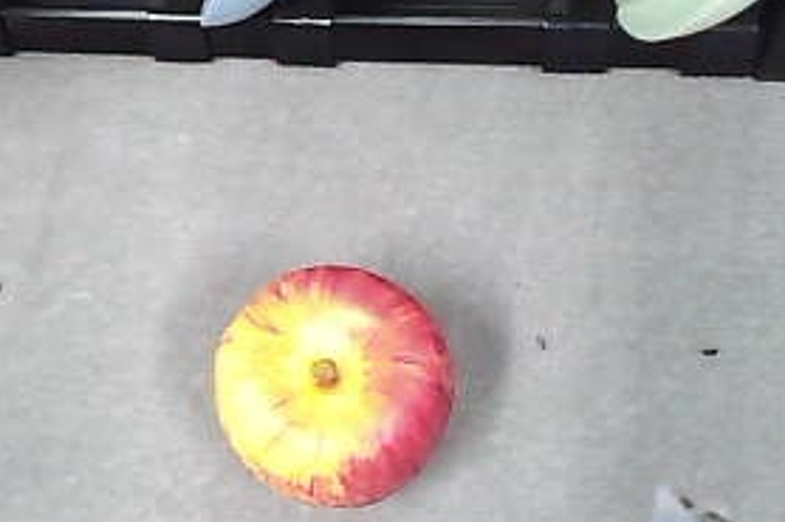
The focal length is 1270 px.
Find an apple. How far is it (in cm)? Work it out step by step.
Position in the image: (331, 379)
Edges: (251, 301), (419, 469)
Size in pixels = √((419 − 251)² + (469 − 301)²) = 238 px
Physical size ≈ 6.9 cm
Depth = focal length × physical size ÷ size in pixels = 1270 × 6.9 ÷ 238 = 36.8 cm
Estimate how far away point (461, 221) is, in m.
0.451
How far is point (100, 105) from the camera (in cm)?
50.0
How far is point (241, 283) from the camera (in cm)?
45.4
